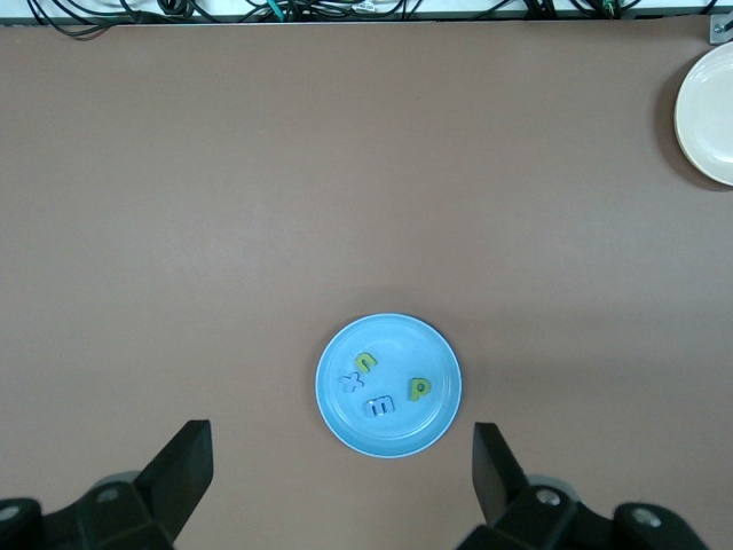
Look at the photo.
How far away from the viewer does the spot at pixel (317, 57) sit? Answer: roughly 63.2 cm
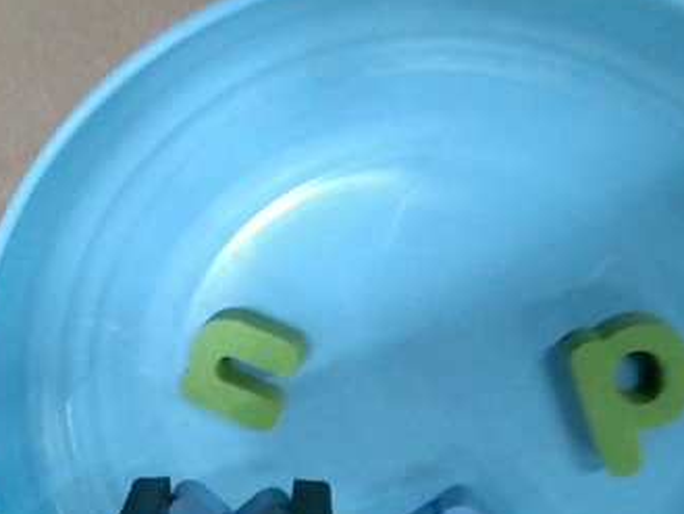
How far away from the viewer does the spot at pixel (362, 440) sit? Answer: roughly 19.0 cm
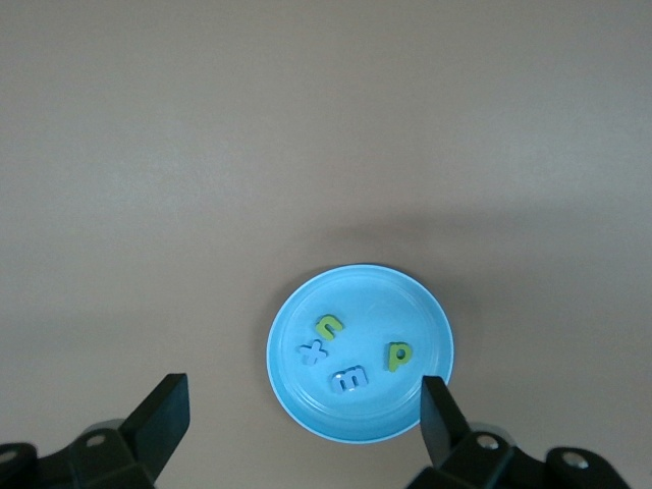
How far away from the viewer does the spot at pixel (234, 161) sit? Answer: roughly 41.6 cm
